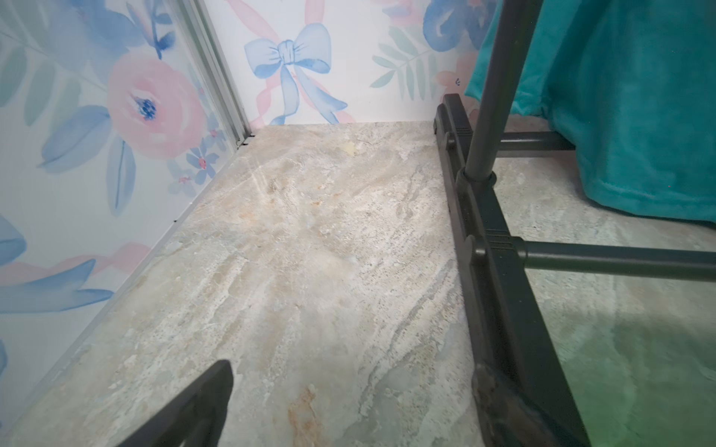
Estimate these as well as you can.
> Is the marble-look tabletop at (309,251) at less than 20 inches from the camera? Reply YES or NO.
YES
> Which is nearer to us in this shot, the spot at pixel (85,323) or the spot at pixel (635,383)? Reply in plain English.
In the depth comparison of the spot at pixel (85,323) and the spot at pixel (635,383), the closer one is the spot at pixel (635,383).
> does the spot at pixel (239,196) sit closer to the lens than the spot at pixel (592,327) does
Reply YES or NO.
NO
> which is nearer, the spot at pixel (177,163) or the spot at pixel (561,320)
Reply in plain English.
Checking the spot at pixel (177,163) against the spot at pixel (561,320), the one with less depth is the spot at pixel (561,320).
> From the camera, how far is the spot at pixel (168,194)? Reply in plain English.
The spot at pixel (168,194) sits 14.0 inches from the camera.
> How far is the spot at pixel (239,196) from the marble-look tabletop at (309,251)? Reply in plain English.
Measured in 3D, the distance from the spot at pixel (239,196) to the marble-look tabletop at (309,251) is 5.6 inches.
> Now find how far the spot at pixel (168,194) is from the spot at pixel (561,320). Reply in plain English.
Going straight from the spot at pixel (561,320) to the spot at pixel (168,194) covers 18.0 inches.
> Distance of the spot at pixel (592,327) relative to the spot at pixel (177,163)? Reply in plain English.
The Euclidean distance from the spot at pixel (177,163) to the spot at pixel (592,327) measures 19.3 inches.
